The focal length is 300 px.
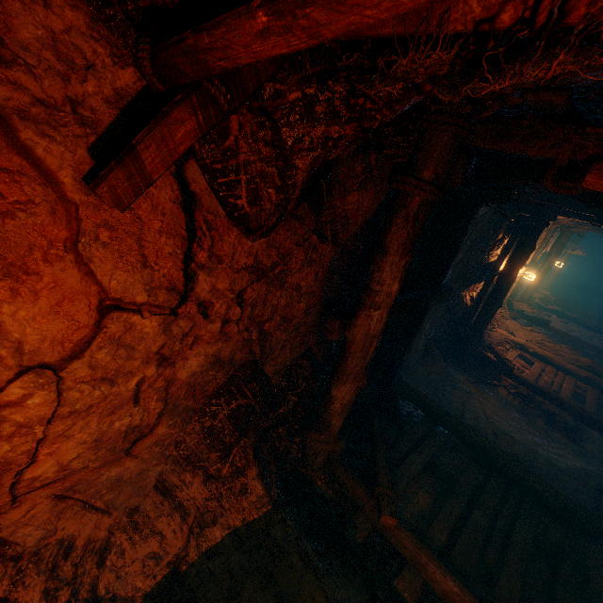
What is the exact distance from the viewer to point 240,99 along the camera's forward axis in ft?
4.88

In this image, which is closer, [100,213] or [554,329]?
[100,213]

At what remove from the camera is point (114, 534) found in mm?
2986

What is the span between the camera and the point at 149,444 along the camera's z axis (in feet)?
9.43

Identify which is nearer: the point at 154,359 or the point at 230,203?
the point at 230,203

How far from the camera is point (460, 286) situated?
7.67 m

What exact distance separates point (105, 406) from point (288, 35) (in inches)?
100

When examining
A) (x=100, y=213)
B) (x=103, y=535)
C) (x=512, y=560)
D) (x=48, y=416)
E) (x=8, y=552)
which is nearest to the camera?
(x=100, y=213)

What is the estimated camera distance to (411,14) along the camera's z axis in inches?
44.4

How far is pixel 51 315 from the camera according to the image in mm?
1714

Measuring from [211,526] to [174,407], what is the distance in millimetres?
1529

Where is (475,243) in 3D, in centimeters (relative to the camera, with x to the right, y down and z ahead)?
(392, -131, 680)

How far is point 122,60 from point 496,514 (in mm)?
6352

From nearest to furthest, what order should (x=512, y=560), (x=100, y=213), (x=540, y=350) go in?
(x=100, y=213)
(x=512, y=560)
(x=540, y=350)

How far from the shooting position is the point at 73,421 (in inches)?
84.0

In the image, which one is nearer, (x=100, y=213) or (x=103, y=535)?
(x=100, y=213)

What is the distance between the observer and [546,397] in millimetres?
7395

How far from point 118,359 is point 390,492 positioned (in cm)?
350

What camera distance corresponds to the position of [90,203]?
1652 mm

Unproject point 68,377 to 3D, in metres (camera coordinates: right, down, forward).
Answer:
(-1.49, 0.48, 1.92)

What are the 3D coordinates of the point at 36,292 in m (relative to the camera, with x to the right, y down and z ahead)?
(-1.43, -0.05, 1.63)

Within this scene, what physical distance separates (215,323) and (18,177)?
5.46ft

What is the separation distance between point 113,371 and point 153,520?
6.85 ft
